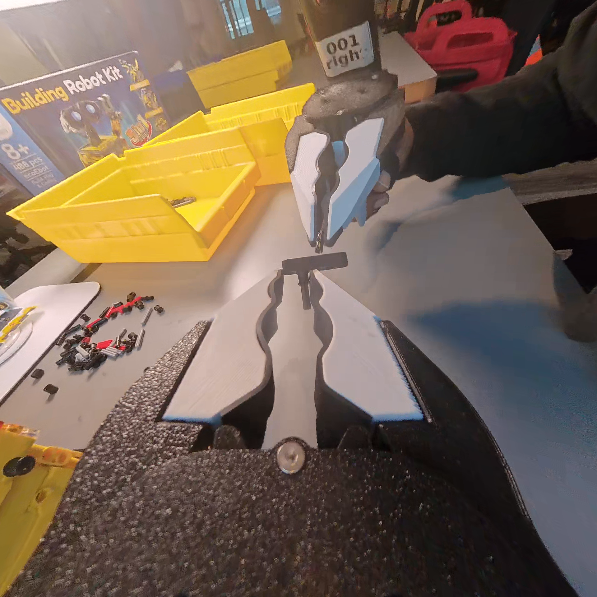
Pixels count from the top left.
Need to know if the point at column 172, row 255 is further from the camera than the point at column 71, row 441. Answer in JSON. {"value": true}
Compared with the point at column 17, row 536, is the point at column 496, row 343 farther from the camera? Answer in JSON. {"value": true}
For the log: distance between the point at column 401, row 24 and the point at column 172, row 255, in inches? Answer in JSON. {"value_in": 157.5}
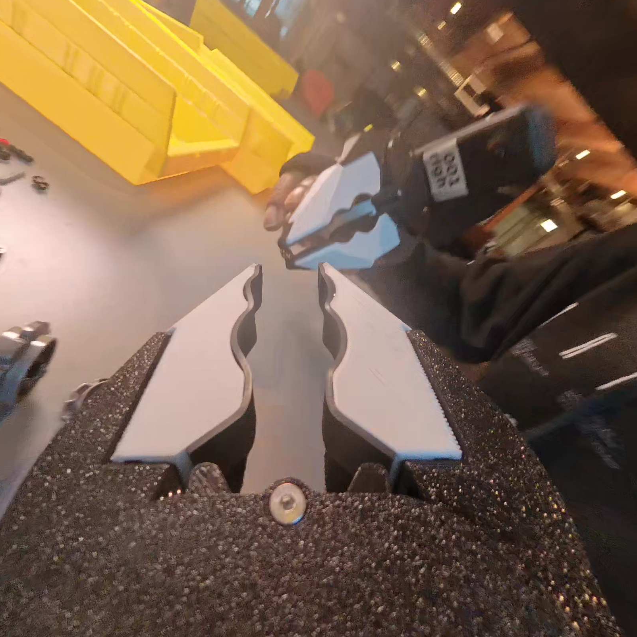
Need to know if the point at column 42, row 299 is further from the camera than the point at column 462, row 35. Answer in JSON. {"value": false}
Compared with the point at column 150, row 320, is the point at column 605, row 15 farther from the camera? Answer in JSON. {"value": true}
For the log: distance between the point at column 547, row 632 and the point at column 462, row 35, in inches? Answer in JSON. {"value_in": 224.0}
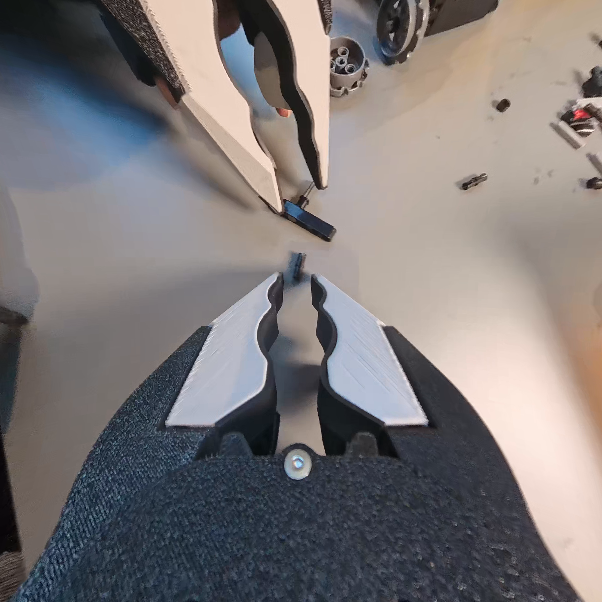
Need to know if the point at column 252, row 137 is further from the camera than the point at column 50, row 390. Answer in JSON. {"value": false}
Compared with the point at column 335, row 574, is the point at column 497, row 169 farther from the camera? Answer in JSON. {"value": true}
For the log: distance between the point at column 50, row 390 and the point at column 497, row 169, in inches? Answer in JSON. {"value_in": 12.3}
